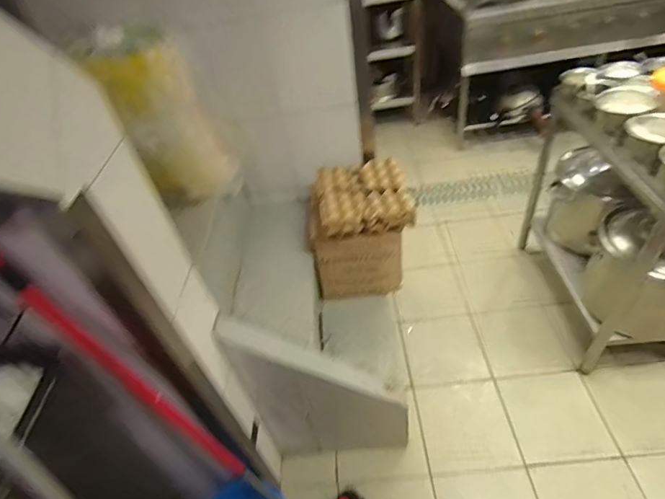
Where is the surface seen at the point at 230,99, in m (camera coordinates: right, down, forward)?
(-0.304, -0.444, 1.200)

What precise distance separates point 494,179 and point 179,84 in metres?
1.928

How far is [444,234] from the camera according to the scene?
2.098 m

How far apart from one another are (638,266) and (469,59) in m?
1.546

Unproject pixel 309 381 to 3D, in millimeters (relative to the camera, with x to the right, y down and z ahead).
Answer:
(-72, 406, 1261)

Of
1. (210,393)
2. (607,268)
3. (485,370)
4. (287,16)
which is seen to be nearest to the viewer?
(210,393)

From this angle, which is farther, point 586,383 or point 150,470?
point 586,383

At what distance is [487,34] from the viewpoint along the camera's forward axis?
2121 mm

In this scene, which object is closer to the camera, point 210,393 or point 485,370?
point 210,393

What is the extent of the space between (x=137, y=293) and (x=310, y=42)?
2.990ft

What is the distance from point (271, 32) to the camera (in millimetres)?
1209

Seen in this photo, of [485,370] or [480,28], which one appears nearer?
[485,370]

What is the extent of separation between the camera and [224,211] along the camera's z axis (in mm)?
1342

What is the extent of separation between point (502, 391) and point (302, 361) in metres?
0.841

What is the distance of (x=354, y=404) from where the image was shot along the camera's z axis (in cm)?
132.4

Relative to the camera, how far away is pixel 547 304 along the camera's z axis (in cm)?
174.6

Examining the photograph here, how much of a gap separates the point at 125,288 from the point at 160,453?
56.1 cm

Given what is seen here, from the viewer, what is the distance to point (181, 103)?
109.1cm

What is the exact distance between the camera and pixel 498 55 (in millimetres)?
2245

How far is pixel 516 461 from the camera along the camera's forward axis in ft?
4.327

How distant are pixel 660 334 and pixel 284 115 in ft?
4.615

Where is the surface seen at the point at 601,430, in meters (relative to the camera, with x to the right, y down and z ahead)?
(0.884, 0.594, 1.349)

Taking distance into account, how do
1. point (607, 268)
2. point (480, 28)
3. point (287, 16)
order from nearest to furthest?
point (287, 16) < point (607, 268) < point (480, 28)
